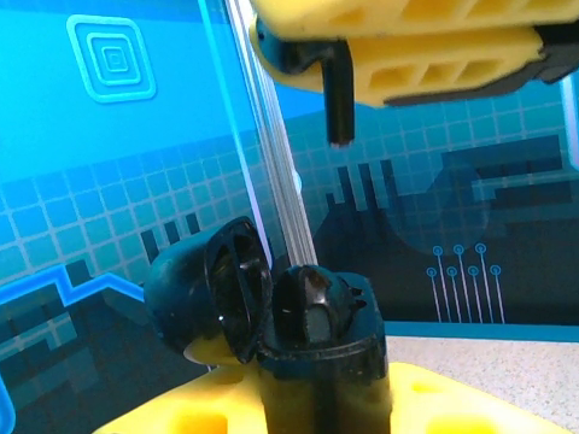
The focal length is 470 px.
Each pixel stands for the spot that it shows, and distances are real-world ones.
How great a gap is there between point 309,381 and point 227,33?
866mm

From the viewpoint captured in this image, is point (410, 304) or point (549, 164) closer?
point (549, 164)

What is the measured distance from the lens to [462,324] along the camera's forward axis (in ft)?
2.579

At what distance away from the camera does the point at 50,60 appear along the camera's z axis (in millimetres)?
594

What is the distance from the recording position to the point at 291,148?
0.897 metres

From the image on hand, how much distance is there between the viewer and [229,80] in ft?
2.769

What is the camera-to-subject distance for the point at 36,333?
55.0 cm

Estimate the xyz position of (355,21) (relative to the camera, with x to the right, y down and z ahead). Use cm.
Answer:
(1.1, -3.4, 8.0)

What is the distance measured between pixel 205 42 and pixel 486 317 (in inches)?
26.28

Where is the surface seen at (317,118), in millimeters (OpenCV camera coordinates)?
(52, -178, 848)

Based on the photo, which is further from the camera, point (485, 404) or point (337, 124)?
point (337, 124)

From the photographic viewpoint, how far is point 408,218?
2.646 ft

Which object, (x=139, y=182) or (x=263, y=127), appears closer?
(x=139, y=182)

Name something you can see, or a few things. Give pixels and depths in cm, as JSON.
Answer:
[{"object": "aluminium post", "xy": [267, 121], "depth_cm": 87.5}, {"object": "black stemmed earbud", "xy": [337, 98], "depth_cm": 9.9}, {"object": "black charging case", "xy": [321, 410], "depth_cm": 6.5}]

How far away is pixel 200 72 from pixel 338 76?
2.446 ft

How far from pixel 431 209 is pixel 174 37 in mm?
499

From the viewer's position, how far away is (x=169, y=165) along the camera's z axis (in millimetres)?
723

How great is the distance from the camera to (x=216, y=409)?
0.067 metres
